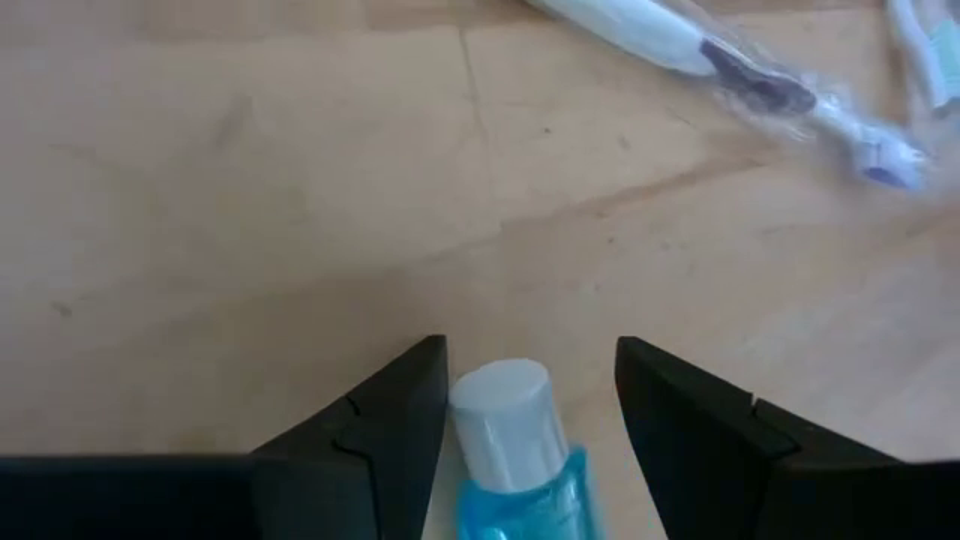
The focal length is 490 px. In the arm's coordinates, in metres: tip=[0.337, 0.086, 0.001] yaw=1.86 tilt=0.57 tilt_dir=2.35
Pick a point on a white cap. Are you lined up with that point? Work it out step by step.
White cap: at (503, 428)
Where the gripper would land: (519, 351)
Offset right in the picture ≈ -0.013 m
Offset up in the picture ≈ -0.011 m
Picture right, in the arm's axes = (cos(yaw), sin(yaw)) = (cos(1.86), sin(1.86)) = (-0.285, 0.958)
Picture up, in the arm's axes = (-sin(yaw), cos(yaw)) = (-0.958, -0.285)
Move = offset right × picture right + offset up × picture up = -0.013 × (-0.285, 0.958) + (-0.011) × (-0.958, -0.285) = (0.014, -0.009) m
Target = tip + move = (0.337, 0.086) + (0.014, -0.009) = (0.351, 0.077) m
Length of the move = √(0.014² + (-0.009)²) = 0.017 m
Lined up (within 0.02 m)? 0.017 < 0.02, so yes
